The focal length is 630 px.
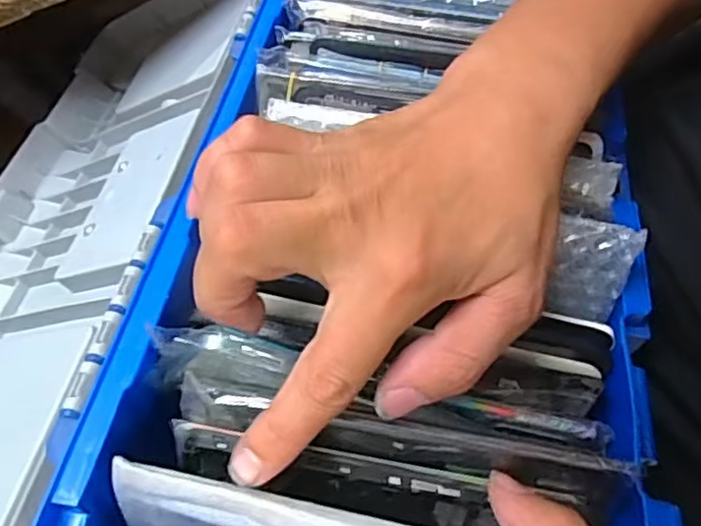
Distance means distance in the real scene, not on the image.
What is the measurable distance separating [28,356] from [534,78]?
314 millimetres

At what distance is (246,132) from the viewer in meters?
0.227

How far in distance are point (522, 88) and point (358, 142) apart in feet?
0.223

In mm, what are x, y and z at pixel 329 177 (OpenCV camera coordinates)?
(-7, -32, 221)

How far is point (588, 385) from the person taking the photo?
26.8 cm

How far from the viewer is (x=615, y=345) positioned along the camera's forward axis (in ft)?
0.930

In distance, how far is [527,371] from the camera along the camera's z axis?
0.885 feet

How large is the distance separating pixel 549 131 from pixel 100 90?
1.444ft

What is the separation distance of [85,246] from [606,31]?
32.9 centimetres

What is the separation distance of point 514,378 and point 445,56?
0.604ft

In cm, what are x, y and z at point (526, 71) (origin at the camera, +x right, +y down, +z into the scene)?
(7.0, -7.7, 24.2)

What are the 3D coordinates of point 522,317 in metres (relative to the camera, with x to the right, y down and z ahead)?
(0.061, 0.017, 0.228)

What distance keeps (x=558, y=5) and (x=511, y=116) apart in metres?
0.066

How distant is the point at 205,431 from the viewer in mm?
262

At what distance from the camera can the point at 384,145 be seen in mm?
234

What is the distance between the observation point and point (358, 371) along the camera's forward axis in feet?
0.712

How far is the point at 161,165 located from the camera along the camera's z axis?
1.366 ft

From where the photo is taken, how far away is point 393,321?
0.704ft
